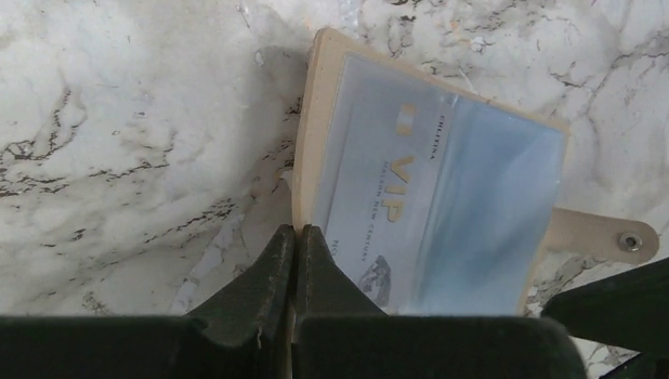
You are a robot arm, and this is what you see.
From where the camera stands, is pixel (x=215, y=18) or pixel (x=632, y=8) closer? Tell me briefly.
Answer: Pixel (x=215, y=18), I think.
From the camera's point of view, which is nearer: pixel (x=629, y=165) or pixel (x=73, y=125)? Tell me briefly.
Answer: Pixel (x=73, y=125) is nearer the lens.
Estimate the distance between the camera and pixel (x=118, y=298). (in millimeters) A rough figure will do. Tell me briefly.
Answer: Roughly 150 millimeters.
how far away is pixel (x=651, y=109) from the camera in this shot
(in millimeters) A rough figure will do. Tell me briefly.
Answer: Approximately 273 millimeters.
How far into the scene is pixel (x=83, y=312), counting from the camera? (in millimeters) A rough figure will do. Tell me briefly.
Answer: The camera is 146 millimeters from pixel (x=83, y=312).
Pixel (x=83, y=312) to pixel (x=73, y=125), how far? (in millimeters) A rough figure will do. Tell me briefly.
Answer: It's about 59 millimeters.
Report the point-to-point distance between pixel (x=215, y=18) and pixel (x=632, y=8). (in millimeters) A rough figure will do. Tell me briefly.
Answer: They're about 223 millimeters apart.
